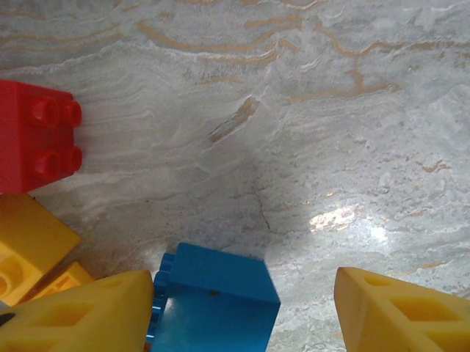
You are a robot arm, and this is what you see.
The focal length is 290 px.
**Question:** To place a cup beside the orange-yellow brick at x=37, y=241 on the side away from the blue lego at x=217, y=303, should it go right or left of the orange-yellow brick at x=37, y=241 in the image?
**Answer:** left

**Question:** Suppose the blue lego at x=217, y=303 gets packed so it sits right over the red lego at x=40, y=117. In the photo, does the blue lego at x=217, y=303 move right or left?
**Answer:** left

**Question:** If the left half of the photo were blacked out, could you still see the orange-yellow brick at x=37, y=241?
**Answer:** no

